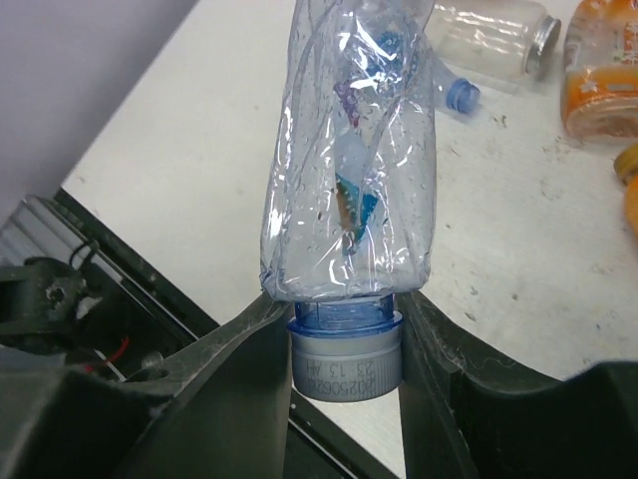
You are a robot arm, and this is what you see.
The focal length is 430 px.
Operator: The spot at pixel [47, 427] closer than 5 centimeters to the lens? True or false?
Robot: true
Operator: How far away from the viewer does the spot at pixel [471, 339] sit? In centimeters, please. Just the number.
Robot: 9.1
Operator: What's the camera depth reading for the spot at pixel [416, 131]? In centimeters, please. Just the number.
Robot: 9.7
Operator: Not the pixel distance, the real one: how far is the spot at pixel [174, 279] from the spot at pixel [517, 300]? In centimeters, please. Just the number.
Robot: 39.1
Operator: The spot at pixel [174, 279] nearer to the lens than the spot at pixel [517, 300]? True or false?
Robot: false
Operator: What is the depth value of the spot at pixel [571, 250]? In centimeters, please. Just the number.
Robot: 37.8
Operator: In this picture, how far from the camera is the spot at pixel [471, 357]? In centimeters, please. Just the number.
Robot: 8.0
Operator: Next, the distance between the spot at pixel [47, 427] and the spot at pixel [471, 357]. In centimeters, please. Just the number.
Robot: 6.9
